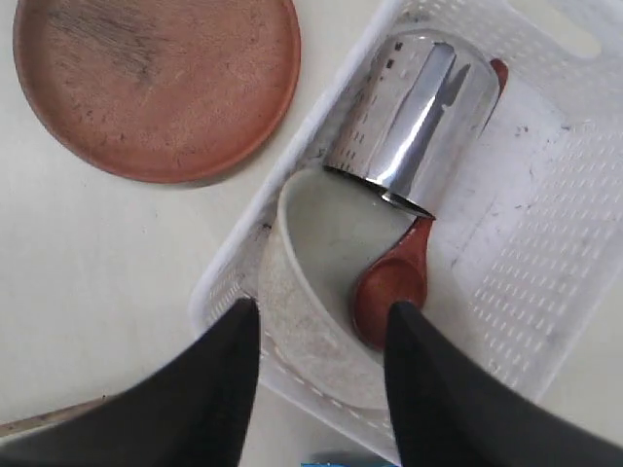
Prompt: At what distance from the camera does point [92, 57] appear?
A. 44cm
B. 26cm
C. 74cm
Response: B.

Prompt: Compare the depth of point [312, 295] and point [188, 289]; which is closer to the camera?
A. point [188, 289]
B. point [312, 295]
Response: B.

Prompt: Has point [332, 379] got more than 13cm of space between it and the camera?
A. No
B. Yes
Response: B.

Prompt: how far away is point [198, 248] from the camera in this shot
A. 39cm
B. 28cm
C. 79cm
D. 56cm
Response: B.

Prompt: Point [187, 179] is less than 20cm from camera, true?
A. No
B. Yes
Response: A.

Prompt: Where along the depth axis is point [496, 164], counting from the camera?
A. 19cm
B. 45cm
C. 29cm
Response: C.

